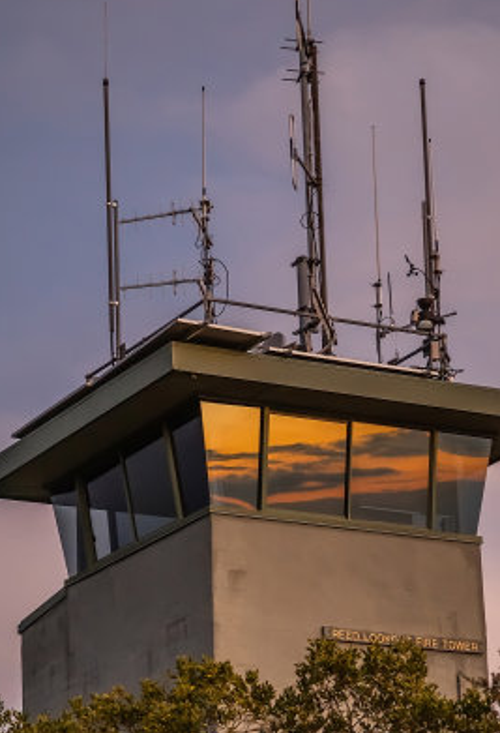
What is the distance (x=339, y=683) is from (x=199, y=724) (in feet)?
5.37

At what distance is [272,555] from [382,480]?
8.03ft

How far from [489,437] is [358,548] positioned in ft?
10.6

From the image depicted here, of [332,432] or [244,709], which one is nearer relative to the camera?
[244,709]

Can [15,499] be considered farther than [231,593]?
Yes

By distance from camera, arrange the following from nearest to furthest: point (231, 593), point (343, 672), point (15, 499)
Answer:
point (343, 672) < point (231, 593) < point (15, 499)

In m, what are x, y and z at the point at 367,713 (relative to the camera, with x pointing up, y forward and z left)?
(-3.82, 19.62, -1.30)

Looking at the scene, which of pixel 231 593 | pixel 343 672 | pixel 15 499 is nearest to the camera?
pixel 343 672

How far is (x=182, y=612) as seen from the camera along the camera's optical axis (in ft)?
84.6

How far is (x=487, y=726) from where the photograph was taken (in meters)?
18.5

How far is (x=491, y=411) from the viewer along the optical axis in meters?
27.9

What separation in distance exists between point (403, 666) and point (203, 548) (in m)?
6.35

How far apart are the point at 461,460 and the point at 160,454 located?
4790 millimetres

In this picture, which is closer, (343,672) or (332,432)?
(343,672)

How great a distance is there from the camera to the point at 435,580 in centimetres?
2727

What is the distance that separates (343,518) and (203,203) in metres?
5.65

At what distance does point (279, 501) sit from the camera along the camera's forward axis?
2625 centimetres

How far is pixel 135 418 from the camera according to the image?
26944 millimetres

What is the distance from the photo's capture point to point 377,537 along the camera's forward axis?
27.0 m

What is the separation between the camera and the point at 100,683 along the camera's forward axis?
27458mm

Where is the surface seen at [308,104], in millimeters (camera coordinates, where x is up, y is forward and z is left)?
(4424, 30509, -982)

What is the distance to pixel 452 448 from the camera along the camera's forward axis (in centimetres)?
2797

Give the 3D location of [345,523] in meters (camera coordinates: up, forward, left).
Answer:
(-2.35, 26.72, -1.43)
